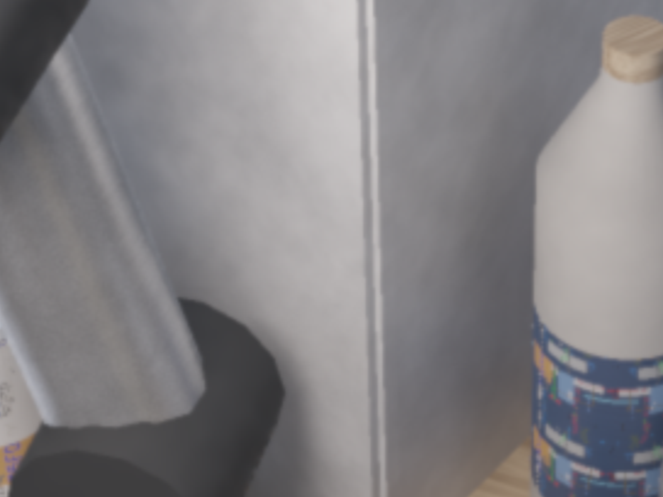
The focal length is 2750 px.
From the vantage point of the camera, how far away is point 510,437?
57.42 inches

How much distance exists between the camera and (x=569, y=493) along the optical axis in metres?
1.363

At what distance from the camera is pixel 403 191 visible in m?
1.261

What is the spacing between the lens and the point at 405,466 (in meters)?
1.372

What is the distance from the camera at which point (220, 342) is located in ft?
4.217
